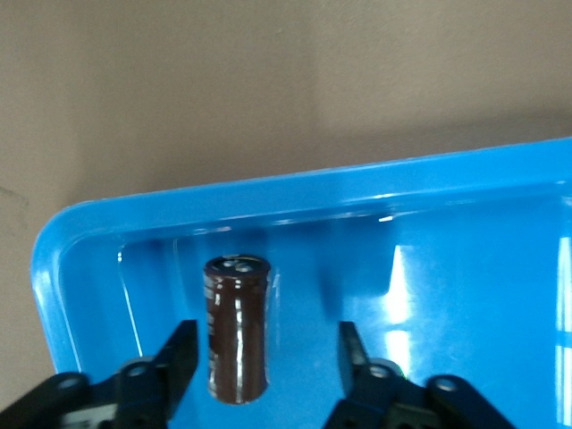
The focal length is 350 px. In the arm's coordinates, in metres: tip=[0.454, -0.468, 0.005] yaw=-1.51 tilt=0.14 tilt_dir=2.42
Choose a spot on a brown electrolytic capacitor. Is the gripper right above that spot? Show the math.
Brown electrolytic capacitor: pixel (237, 326)
Going straight down, the gripper lands at: (267, 349)
Offset right in the picture ≈ -0.010 m
Offset up in the picture ≈ 0.020 m
Picture right, in the arm's axes = (cos(yaw), sin(yaw)) = (cos(-1.51), sin(-1.51)) = (0.061, -0.998)
Picture up, in the arm's axes = (-sin(yaw), cos(yaw)) = (0.998, 0.061)
Move = offset right × picture right + offset up × picture up = -0.010 × (0.061, -0.998) + 0.020 × (0.998, 0.061) = (0.019, 0.011) m
Goal = tip + move = (0.454, -0.468) + (0.019, 0.011) = (0.473, -0.457) m
Distance to move = √(0.019² + 0.011²) = 0.022 m
Lined up (within 0.02 m)? 0.022 ≥ 0.02, so no
